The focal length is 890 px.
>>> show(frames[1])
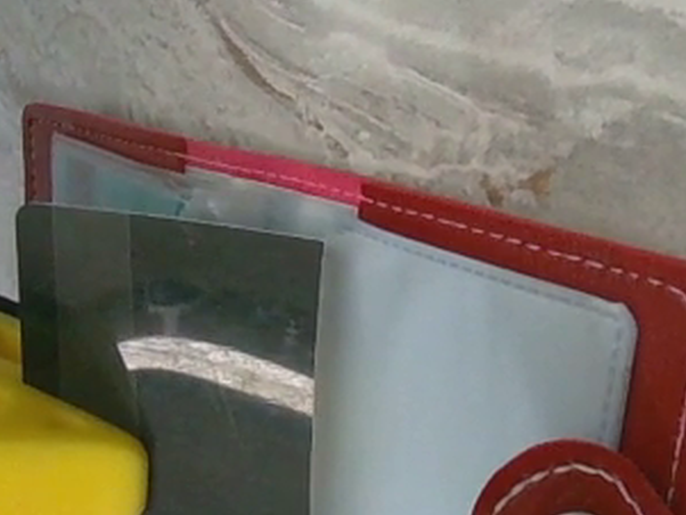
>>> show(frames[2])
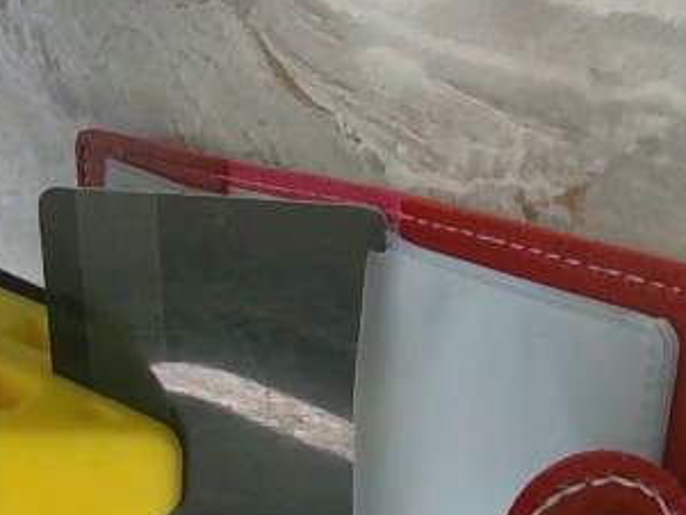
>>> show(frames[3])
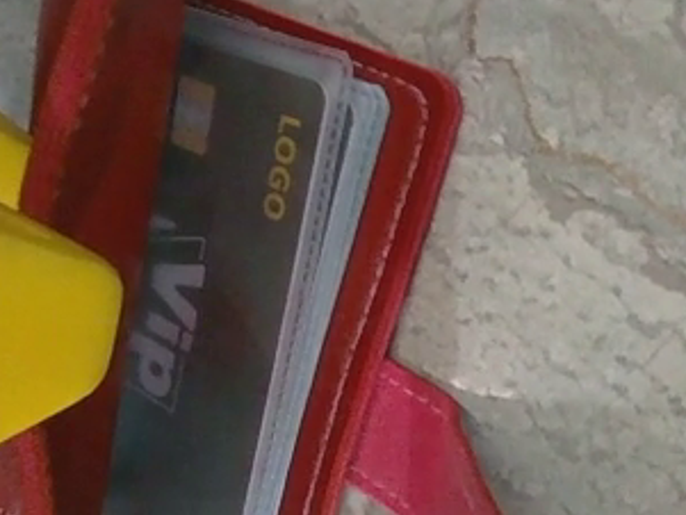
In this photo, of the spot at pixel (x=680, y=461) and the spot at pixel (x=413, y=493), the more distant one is the spot at pixel (x=413, y=493).
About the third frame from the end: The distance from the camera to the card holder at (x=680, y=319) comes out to 9 cm.
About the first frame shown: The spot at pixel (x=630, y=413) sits 10 cm from the camera.
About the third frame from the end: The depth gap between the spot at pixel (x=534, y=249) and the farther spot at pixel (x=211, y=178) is 5 cm.
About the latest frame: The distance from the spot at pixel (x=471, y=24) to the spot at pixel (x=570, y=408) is 5 cm.
